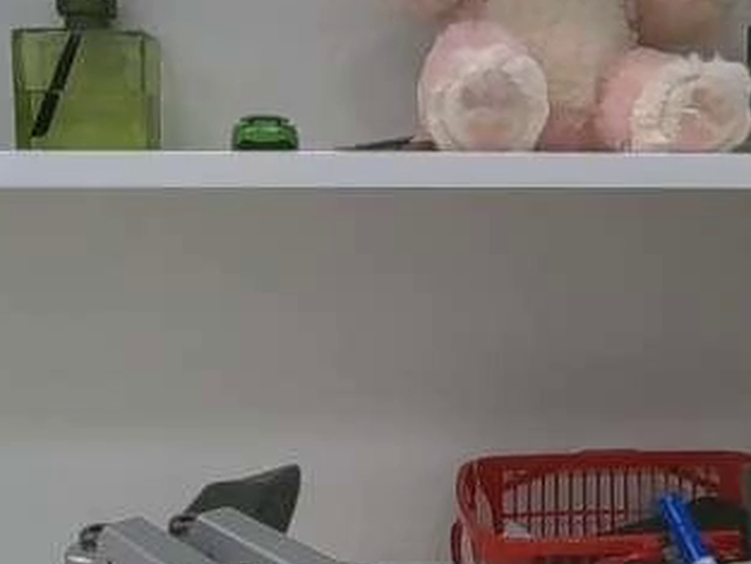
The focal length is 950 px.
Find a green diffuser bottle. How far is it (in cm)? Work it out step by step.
Position in the image: (82, 75)
Edge pixels: (13, 69), (159, 69)
Size in pixels = 159 − 13 = 146 px
Physical size ≈ 9.9 cm
Depth = focal length × physical size ÷ size in pixels = 950 × 9.9 ÷ 146 = 64.4 cm
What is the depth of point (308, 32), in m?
0.70
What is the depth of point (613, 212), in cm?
73.7
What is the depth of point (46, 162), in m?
0.46
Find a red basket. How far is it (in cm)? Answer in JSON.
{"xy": [531, 507], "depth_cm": 74.2}
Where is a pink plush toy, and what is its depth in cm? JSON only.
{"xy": [569, 3], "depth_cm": 59.5}
